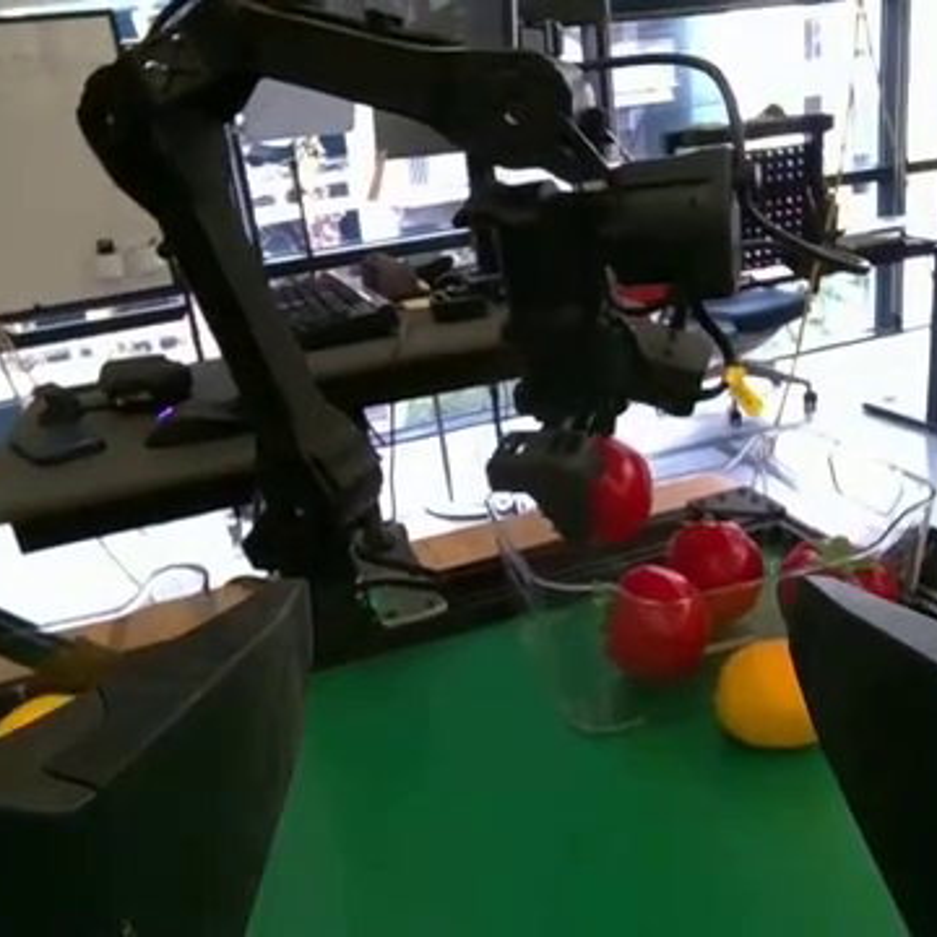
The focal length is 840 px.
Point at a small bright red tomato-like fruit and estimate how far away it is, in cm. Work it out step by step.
Position in the image: (659, 615)
Edges: (646, 681), (673, 570)
Span in pixels = sqrt((673 - 646)**2 + (681 - 570)**2) = 114 px
Actual span ~ 6.8 cm
Distance from the camera = focal length * actual span / span in pixels = 840 * 6.8 / 114 = 50.1 cm
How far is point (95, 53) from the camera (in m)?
2.64
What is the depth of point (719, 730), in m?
0.48
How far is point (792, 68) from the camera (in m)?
3.82
